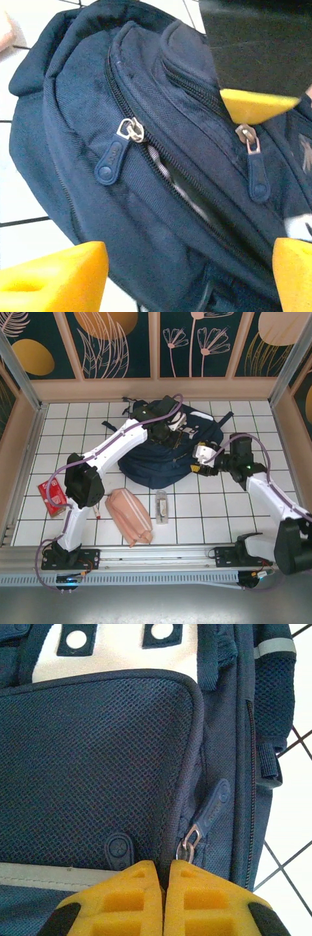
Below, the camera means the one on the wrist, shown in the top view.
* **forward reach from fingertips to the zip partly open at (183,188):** 61 millimetres.
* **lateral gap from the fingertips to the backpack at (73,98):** Left by 70 millimetres.
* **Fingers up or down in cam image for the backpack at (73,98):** Up.
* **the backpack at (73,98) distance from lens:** 157 millimetres.
